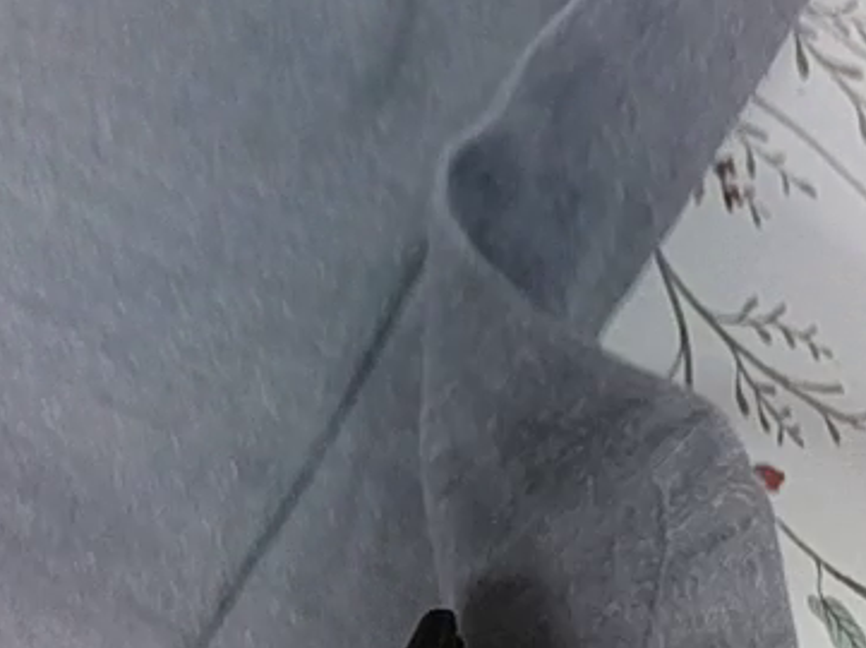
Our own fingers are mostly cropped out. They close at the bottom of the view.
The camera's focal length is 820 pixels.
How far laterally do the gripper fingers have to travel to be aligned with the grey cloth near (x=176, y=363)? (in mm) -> Something like 65mm to the left.
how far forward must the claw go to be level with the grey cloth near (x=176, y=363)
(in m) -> The grey cloth near (x=176, y=363): 0.055m.
